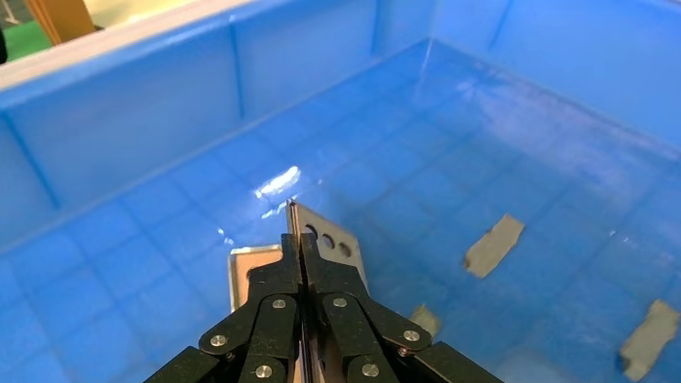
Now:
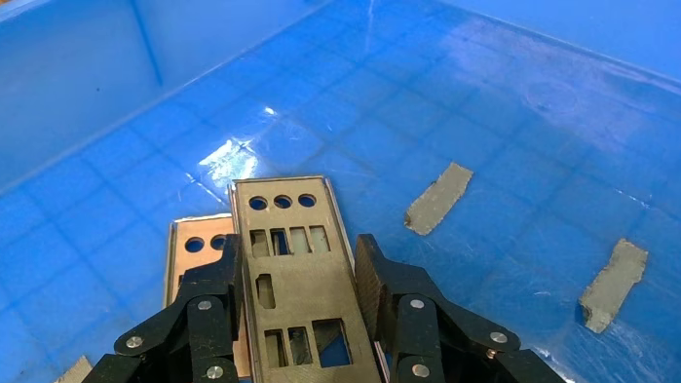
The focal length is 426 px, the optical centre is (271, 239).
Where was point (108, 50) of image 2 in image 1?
[206, 84]
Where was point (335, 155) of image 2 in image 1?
[400, 198]
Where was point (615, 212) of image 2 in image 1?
[651, 275]
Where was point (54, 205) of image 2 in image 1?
[145, 217]
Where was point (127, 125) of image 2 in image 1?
[209, 150]
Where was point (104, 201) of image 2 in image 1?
[192, 218]
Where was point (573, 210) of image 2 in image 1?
[613, 269]
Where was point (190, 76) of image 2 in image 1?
[266, 111]
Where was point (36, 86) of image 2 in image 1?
[144, 111]
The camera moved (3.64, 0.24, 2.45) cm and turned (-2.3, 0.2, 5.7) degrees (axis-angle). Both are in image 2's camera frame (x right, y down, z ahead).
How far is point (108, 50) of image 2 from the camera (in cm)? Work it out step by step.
Match in image 1: (206, 84)
Lens distortion: small
Corrected for the turn = (206, 84) rotated by (2.3, -0.2, -5.7) degrees = (187, 72)
Parallax in x = 187 − 108 = 79 px
Pixels from centre = 187 − 271 = -84 px
Depth = (focal length × move right − pixels from centre × move ahead) / parallax = (426 × 3.64 − (-84) × 2.45) / 79 = (1550.64 − (-205.8)) / 79 = 1756.44 / 79 = 22.2 cm
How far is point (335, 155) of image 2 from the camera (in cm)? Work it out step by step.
Match in image 1: (400, 198)
Lens distortion: small
Corrected for the turn = (400, 198) rotated by (2.3, -0.2, -5.7) degrees = (393, 168)
Parallax in x = 393 − 335 = 58 px
Pixels from centre = 393 − 271 = 122 px
Depth = (focal length × move right − pixels from centre × move ahead) / parallax = (426 × 3.64 − 122 × 2.45) / 58 = (1550.64 − 298.9) / 58 = 1251.74 / 58 = 21.6 cm
